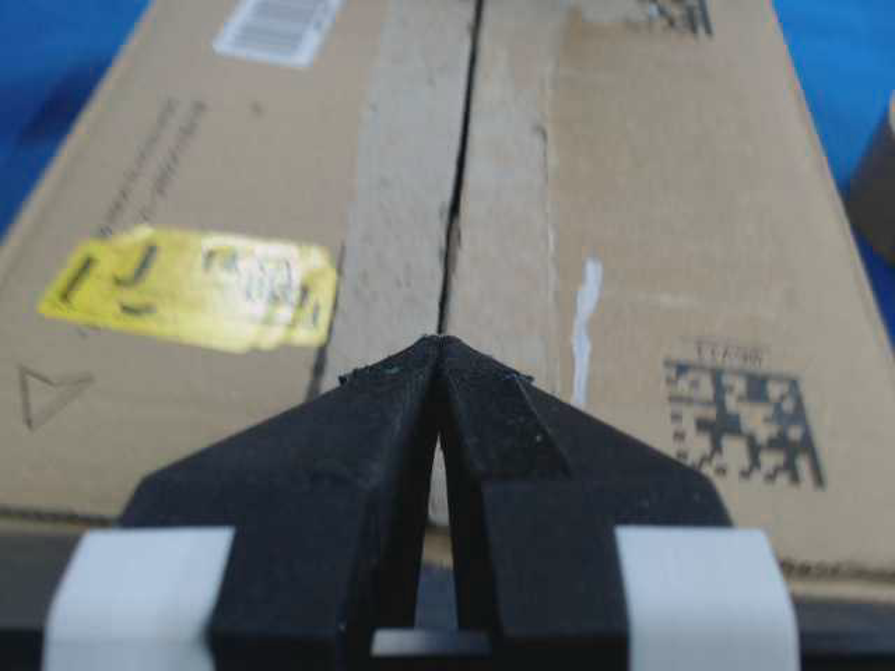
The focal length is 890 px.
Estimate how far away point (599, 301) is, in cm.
21.9
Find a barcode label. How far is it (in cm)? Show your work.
Position in the image: (269, 31)
Edges: (218, 33), (325, 33)
Size in the image = 325 - 218 = 107 px
Real size ≈ 3.5 cm
Depth = focal length * real size / size in the image = 890 * 3.5 / 107 = 29.1 cm
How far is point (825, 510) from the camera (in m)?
0.18
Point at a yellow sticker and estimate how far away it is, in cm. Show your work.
Position in the image: (225, 292)
Edges: (64, 271), (333, 306)
Size in the image = sqrt((333 - 64)^2 + (306 - 271)^2) = 271 px
Real size ≈ 6.5 cm
Depth = focal length * real size / size in the image = 890 * 6.5 / 271 = 21.3 cm
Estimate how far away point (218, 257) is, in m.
0.22
